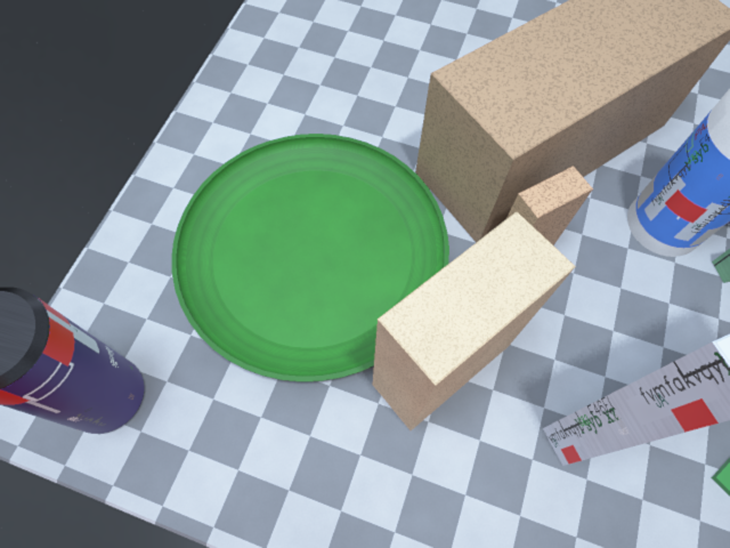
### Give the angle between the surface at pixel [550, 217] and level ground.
~89 degrees

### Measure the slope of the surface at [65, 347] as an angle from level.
~90 degrees

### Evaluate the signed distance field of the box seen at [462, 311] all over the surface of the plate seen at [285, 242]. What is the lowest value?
~0.005 m

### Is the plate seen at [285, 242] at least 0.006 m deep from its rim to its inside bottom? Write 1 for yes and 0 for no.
1

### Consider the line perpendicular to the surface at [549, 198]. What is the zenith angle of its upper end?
~0 degrees

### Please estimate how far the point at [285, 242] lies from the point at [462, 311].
~0.203 m

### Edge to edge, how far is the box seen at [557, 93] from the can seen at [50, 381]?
~0.261 m

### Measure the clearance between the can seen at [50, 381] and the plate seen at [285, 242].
~0.046 m

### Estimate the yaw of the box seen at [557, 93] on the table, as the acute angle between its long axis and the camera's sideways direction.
~34 degrees

